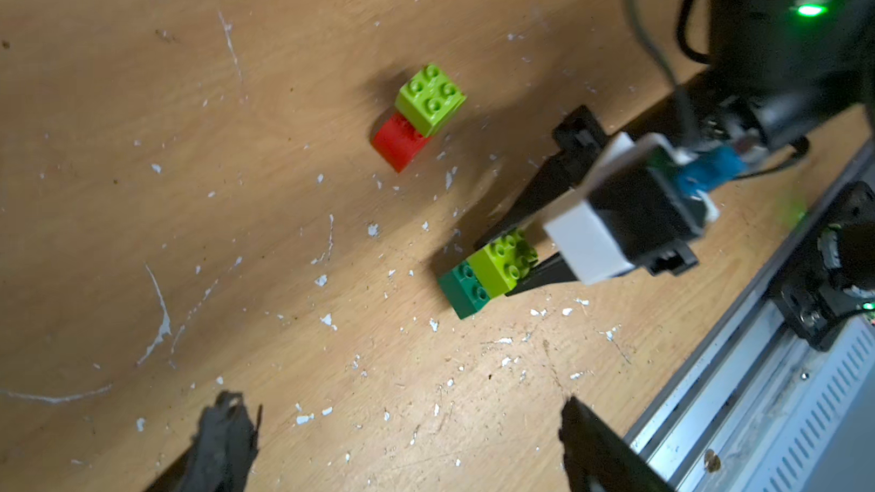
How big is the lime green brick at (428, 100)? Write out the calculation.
Physical size ≈ 3.6 cm
Edges: (408, 120), (450, 80)
Size in the image = √((450 - 408)² + (120 - 80)²) = 58 px
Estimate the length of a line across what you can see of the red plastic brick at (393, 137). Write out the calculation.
Physical size ≈ 3.2 cm
Edges: (381, 126), (414, 156)
Size in the image = √((414 - 381)² + (156 - 126)²) = 45 px
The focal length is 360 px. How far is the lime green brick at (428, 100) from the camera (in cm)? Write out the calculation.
Depth = focal length · physical size / size in the image = 360 · 3.6 / 58 = 22.3 cm
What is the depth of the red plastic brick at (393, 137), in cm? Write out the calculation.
Depth = focal length · physical size / size in the image = 360 · 3.2 / 45 = 25.6 cm
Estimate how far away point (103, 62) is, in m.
0.25
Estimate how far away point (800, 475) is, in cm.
30.6
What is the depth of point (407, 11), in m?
0.32
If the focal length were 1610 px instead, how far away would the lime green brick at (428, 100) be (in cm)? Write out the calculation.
Depth = focal length · physical size / size in the image = 1610 · 3.6 / 58 = 99.9 cm
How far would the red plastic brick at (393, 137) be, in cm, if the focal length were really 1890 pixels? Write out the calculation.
Depth = focal length · physical size / size in the image = 1890 · 3.2 / 45 = 134.4 cm
